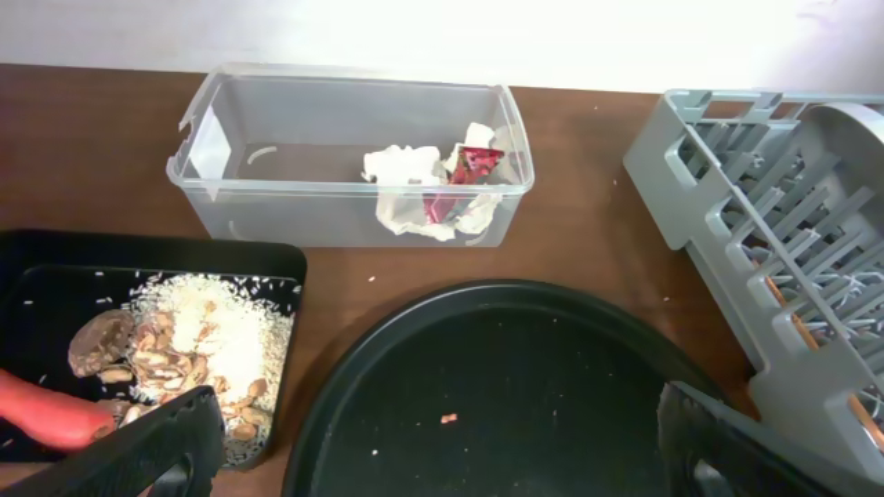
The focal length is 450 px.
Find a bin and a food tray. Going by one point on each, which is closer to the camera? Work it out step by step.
Bin: pixel (276, 138), depth ≈ 52.2 cm
Food tray: pixel (55, 276), depth ≈ 39.9 cm
Depths: 39.9 < 52.2
Answer: food tray
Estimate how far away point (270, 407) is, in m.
0.34
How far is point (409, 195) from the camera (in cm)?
39.3
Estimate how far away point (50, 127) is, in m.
0.52
